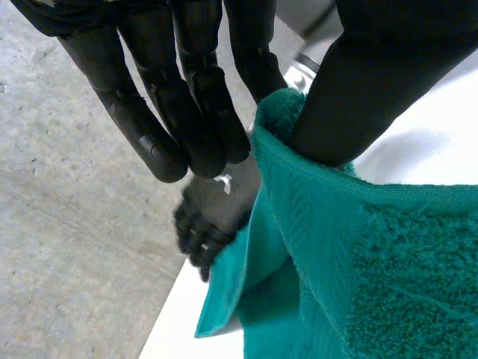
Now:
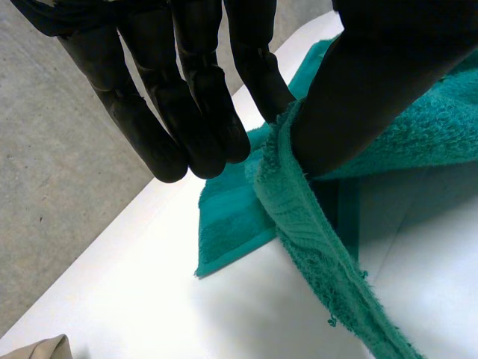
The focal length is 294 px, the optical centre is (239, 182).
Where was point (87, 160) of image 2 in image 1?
[118, 286]
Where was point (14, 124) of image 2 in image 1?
[56, 278]
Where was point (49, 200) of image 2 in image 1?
[96, 331]
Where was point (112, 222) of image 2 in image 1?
[151, 332]
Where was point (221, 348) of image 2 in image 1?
out of view
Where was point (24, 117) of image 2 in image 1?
[62, 269]
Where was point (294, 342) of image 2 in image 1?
out of view
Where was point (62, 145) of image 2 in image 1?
[96, 281]
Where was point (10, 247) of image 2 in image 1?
out of view
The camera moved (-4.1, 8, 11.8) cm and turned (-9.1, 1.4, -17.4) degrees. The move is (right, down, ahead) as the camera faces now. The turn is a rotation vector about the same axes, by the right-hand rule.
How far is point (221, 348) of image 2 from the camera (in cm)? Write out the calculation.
In image 1: out of view, so can't triangulate
Depth by eye ≈ 22.7 cm
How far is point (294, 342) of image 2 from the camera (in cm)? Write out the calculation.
In image 1: out of view, so can't triangulate
Depth by eye ≈ 19.6 cm
